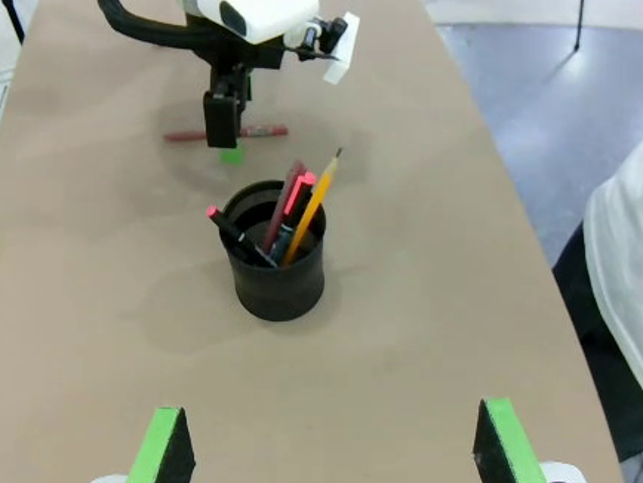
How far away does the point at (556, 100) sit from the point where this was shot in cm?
201

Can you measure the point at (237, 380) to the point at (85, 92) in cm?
44

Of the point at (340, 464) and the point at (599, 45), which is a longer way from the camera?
point at (599, 45)

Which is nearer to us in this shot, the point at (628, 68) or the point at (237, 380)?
point at (237, 380)

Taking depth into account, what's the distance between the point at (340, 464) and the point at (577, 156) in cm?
180

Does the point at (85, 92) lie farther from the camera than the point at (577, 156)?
no

